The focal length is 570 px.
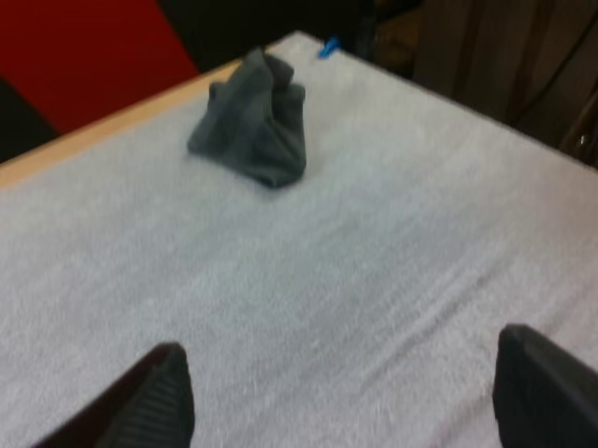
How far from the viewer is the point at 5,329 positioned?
0.477 meters

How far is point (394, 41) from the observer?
1.743 metres

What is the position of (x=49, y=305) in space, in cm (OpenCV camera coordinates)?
(-22.6, 6.2, 49.5)

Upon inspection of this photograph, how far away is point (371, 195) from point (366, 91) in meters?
0.202

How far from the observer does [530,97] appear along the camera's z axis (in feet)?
3.435

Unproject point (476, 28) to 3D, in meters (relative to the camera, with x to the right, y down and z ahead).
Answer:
(0.307, -0.384, 1.070)

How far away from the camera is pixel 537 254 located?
55.7 centimetres

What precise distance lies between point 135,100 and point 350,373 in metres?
0.761

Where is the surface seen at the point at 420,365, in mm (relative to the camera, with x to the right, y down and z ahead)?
(89, 107, 466)

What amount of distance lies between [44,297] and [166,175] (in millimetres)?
182

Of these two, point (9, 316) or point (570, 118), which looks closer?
point (9, 316)

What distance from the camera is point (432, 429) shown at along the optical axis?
428 mm

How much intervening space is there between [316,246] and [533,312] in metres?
0.205

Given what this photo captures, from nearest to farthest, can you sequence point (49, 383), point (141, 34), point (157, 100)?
point (49, 383) → point (157, 100) → point (141, 34)

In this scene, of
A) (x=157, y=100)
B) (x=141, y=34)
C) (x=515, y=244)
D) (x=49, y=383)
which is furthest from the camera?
(x=141, y=34)

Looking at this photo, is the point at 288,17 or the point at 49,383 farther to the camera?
the point at 288,17

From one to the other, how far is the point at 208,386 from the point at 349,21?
3.561 ft

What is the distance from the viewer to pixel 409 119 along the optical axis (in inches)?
27.81

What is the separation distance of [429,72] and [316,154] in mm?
663

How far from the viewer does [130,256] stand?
1.759 ft

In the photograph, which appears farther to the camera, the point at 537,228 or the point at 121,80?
the point at 121,80

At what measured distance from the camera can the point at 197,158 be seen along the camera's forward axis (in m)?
0.638

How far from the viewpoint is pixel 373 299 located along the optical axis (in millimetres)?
513
